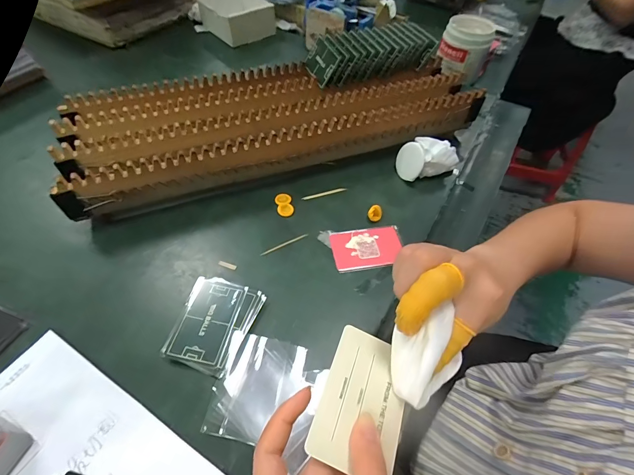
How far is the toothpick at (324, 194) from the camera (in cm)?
45.4
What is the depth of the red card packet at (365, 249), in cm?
40.1
